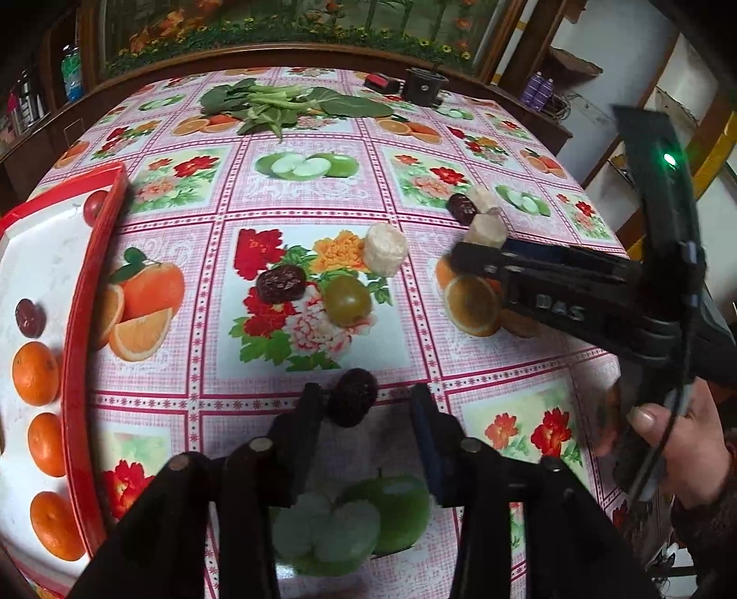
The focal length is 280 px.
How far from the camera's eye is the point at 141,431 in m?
0.096

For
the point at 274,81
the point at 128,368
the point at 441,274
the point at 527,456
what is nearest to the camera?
the point at 128,368

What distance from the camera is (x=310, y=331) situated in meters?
0.141

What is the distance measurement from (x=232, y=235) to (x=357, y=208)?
0.088 m

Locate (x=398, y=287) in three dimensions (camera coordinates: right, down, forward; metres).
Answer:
(0.020, -0.018, 0.166)

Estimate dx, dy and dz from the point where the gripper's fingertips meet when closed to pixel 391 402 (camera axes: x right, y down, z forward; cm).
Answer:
(1.3, 0.6, 0.2)

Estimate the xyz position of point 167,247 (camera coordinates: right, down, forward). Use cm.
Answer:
(-12.6, -4.5, 14.6)

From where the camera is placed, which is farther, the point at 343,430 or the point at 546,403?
the point at 546,403

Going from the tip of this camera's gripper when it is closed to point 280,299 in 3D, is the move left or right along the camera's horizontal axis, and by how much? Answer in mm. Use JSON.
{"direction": "left", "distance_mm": 42}

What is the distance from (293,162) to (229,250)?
10.5cm

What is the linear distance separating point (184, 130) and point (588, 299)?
374mm

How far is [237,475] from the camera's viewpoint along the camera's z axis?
62 millimetres

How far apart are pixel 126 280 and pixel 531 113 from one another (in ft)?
5.108

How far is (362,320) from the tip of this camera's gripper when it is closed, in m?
0.039

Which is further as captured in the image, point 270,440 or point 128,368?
point 128,368

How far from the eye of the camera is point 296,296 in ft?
0.462

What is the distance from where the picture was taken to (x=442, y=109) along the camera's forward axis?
37.8 centimetres

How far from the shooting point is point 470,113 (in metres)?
0.386

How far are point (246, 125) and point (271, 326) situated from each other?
229 millimetres

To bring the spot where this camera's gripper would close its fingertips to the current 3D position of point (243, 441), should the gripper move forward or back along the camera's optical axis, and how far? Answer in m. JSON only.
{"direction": "back", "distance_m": 0.022}

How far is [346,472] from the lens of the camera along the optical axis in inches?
4.41

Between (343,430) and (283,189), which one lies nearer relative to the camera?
(343,430)

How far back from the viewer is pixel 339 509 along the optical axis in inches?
4.05

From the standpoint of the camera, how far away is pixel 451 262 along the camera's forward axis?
0.575 ft

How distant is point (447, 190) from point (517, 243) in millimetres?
93

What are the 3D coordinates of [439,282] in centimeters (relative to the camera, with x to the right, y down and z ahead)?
(4.8, -2.2, 17.5)

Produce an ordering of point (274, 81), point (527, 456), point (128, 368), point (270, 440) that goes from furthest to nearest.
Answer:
point (274, 81)
point (527, 456)
point (128, 368)
point (270, 440)
